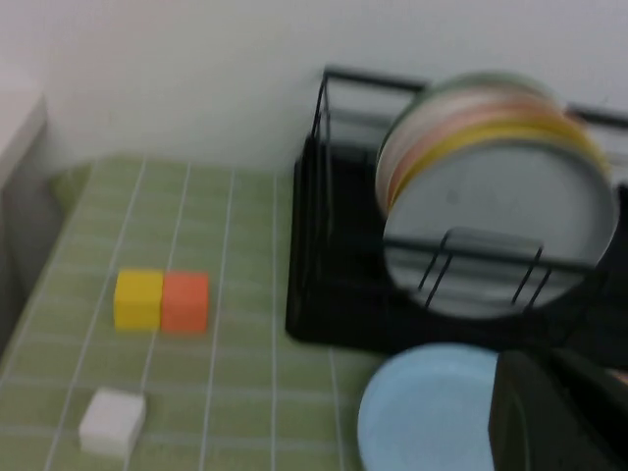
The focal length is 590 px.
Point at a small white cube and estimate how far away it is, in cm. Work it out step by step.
Position in the image: (112, 422)
Edges: (84, 414), (140, 431)
Apparent span = √((140 - 84)² + (431 - 414)²) = 59 px
Real span ≈ 4.0 cm
Depth = focal length × real span / apparent span = 590 × 4.0 / 59 = 40.0 cm
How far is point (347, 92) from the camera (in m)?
0.69
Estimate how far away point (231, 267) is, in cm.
59.2
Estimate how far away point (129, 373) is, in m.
0.47
